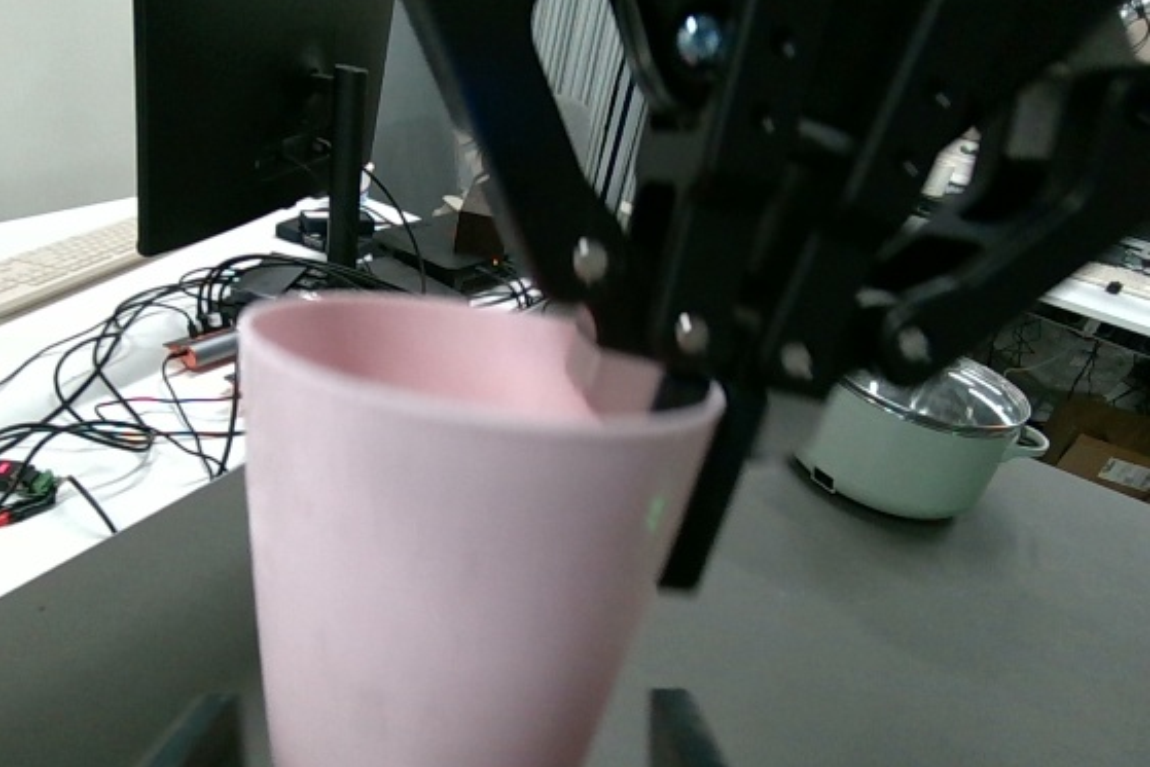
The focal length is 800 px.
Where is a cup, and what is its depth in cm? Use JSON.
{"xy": [465, 482], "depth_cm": 10.4}
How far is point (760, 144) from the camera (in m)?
0.129
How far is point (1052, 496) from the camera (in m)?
1.040
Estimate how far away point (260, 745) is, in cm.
55.3
